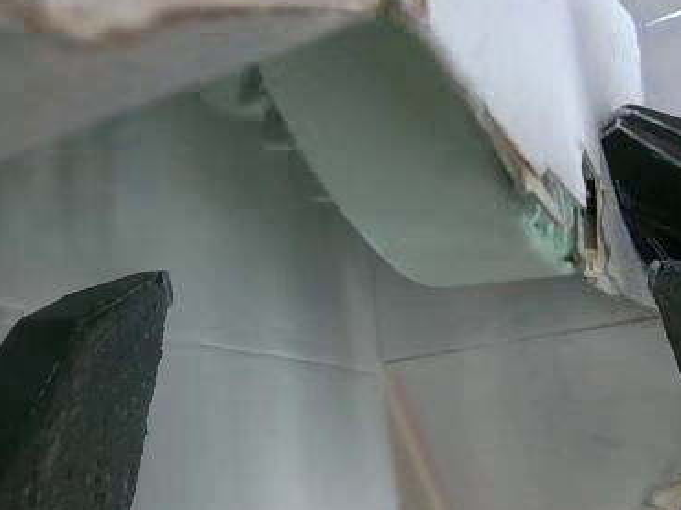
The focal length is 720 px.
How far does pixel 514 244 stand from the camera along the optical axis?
91 millimetres

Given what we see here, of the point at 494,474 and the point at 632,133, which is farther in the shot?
the point at 494,474

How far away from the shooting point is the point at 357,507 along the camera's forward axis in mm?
169

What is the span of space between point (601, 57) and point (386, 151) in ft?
0.330

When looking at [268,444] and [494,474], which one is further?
[494,474]

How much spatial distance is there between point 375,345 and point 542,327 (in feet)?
0.151

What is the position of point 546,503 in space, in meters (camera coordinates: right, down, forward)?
(0.056, 0.067, 0.194)

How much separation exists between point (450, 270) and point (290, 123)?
1.45 inches

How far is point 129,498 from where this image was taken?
0.280 feet

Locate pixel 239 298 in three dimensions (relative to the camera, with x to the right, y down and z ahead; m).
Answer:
(-0.020, 0.009, 0.148)

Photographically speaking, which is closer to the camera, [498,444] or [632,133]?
[632,133]

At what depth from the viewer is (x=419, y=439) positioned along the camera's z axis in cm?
20.3

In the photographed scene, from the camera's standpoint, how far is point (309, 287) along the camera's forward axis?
0.174 metres

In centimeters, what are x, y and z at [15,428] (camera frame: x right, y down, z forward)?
(-2.7, 1.5, 6.2)

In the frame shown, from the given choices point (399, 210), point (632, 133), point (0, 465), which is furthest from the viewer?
point (632, 133)

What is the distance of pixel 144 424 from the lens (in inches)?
3.65

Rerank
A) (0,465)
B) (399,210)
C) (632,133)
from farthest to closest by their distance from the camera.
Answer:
(632,133)
(399,210)
(0,465)

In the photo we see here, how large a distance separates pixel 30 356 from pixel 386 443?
13.2 cm

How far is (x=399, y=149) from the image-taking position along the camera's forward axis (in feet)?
0.242

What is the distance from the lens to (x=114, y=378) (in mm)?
81

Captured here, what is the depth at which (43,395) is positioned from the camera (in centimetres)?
6.6

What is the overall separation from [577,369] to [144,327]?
117 mm

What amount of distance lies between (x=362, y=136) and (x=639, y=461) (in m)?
0.140
